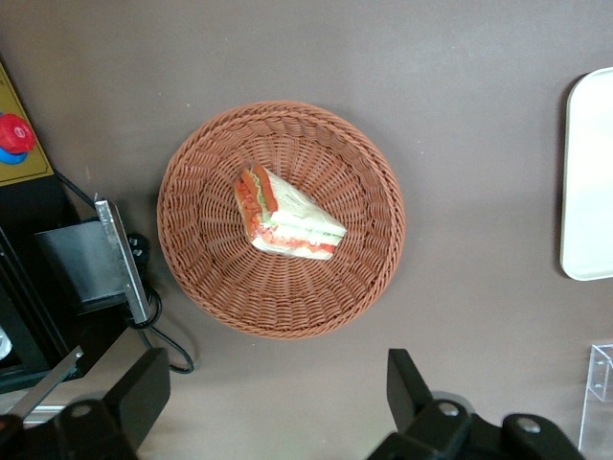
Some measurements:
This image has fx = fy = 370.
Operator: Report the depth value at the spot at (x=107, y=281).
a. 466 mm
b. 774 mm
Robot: a.
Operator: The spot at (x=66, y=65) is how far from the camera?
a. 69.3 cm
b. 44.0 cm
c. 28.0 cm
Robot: b.
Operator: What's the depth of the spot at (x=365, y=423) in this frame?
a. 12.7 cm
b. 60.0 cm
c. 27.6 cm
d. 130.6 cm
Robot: b.
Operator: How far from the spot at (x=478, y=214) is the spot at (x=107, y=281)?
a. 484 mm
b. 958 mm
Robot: a.
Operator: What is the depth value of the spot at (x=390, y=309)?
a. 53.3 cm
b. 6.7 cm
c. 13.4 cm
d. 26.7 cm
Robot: a.
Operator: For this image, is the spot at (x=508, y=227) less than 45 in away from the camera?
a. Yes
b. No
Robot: a.
